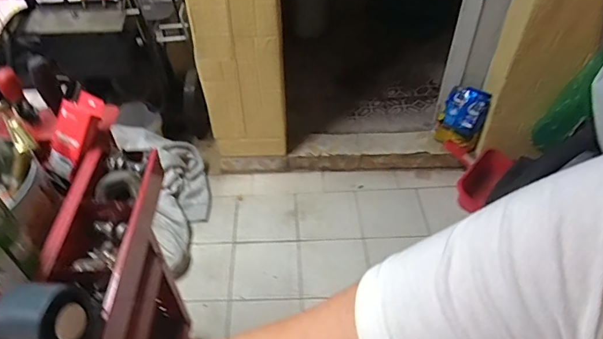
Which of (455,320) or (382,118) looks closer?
(455,320)

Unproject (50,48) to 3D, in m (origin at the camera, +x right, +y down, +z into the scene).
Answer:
(-0.772, -0.371, 1.284)

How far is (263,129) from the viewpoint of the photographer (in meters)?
1.480

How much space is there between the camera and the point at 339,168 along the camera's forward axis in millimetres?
1624

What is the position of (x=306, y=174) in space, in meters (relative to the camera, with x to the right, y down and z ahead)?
(0.017, 0.020, 1.596)

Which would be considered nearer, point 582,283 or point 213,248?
point 582,283

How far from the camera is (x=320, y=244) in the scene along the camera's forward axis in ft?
4.362

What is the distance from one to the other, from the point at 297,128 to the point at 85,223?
128.9 cm

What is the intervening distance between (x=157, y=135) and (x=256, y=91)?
40.9cm

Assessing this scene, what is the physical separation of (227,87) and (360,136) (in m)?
0.555

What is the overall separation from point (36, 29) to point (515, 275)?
1.379 meters

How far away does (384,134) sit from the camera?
5.473ft

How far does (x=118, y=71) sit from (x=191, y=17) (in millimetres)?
390

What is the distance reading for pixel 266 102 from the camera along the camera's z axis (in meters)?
1.401

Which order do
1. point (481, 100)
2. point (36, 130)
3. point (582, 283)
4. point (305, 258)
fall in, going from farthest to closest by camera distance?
point (481, 100) → point (305, 258) → point (36, 130) → point (582, 283)

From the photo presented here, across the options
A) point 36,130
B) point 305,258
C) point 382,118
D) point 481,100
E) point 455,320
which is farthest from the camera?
point 382,118

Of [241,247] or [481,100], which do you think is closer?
[241,247]

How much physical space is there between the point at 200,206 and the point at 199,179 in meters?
0.114

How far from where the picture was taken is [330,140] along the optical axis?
162.7cm

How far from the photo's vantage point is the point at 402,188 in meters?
1.568

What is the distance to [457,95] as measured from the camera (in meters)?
1.532

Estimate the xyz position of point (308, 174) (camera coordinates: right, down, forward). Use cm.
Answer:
(2.3, 1.8, 159.5)

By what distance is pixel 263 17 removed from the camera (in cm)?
119.6
